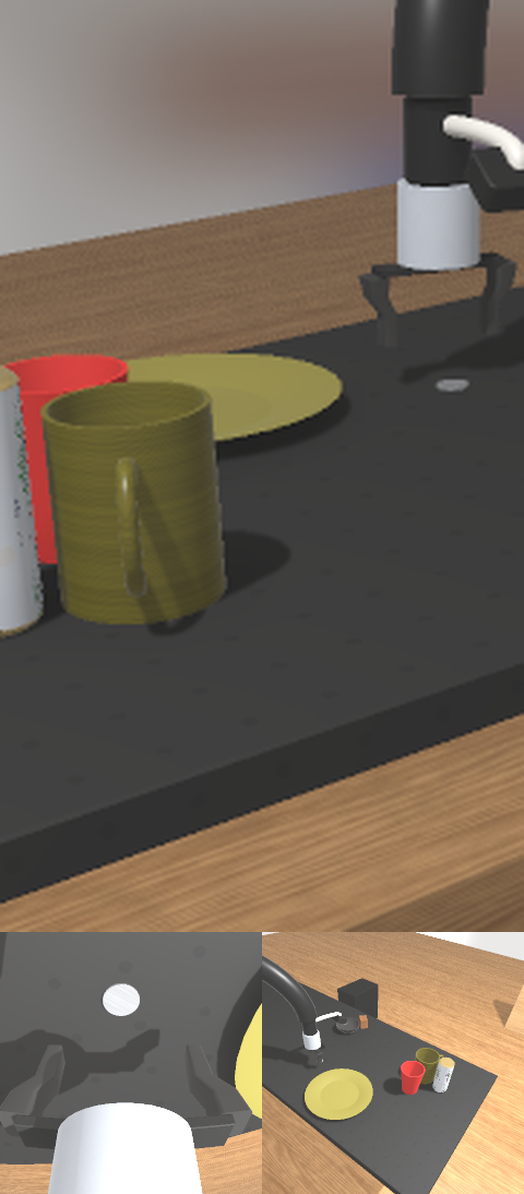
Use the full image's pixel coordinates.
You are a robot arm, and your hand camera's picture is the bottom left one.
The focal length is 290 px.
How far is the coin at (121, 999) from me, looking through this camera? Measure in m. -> Roughly 0.17 m from the viewpoint.
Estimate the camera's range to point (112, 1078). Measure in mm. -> 225 mm or so.
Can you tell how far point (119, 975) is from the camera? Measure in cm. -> 16 cm, roughly.
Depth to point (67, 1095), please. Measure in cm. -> Close to 24 cm.
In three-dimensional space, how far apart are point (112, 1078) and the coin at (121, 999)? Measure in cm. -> About 7 cm apart.
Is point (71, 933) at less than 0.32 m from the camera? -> Yes
